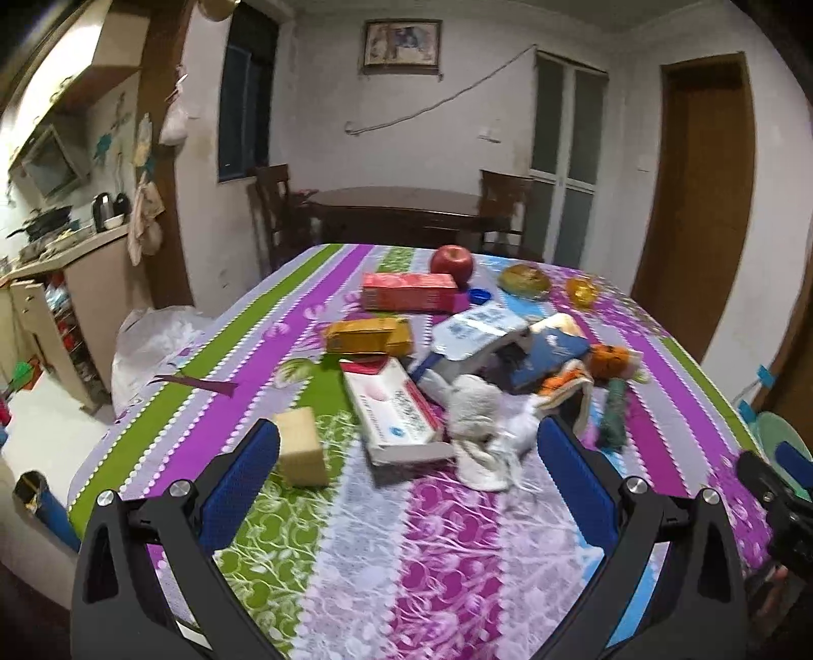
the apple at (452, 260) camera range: 50 cm
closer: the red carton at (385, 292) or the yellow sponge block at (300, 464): The yellow sponge block
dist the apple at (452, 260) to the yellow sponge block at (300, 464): 41 cm
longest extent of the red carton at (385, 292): 13 cm
